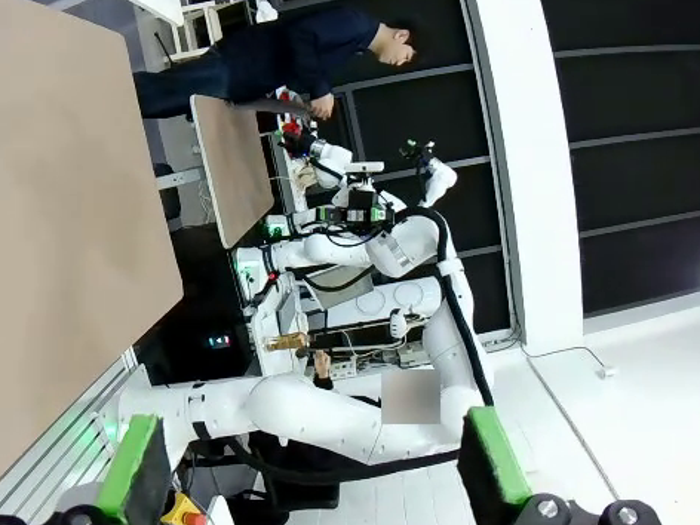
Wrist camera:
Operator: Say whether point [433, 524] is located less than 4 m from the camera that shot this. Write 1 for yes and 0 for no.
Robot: 1
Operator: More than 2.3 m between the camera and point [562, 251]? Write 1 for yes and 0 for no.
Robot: 1
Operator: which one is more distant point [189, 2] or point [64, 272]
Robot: point [189, 2]
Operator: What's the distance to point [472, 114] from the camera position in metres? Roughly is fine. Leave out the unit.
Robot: 4.5
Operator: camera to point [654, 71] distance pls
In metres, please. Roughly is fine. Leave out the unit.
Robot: 4.2
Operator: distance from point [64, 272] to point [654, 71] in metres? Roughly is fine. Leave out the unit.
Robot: 5.1
